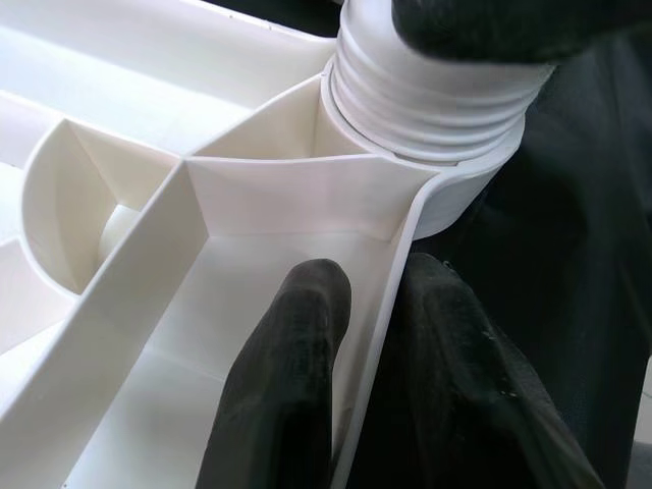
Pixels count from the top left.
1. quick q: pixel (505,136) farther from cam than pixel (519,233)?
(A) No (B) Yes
(A) No
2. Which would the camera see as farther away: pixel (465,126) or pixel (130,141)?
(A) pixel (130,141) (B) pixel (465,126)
(A) pixel (130,141)
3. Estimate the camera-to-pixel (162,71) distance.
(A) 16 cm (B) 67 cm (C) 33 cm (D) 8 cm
(A) 16 cm
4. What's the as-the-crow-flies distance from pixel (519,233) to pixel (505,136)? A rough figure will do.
4 cm
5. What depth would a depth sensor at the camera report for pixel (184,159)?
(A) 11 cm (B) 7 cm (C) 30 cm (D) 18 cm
(A) 11 cm
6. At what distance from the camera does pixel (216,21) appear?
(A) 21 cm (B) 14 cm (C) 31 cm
(B) 14 cm
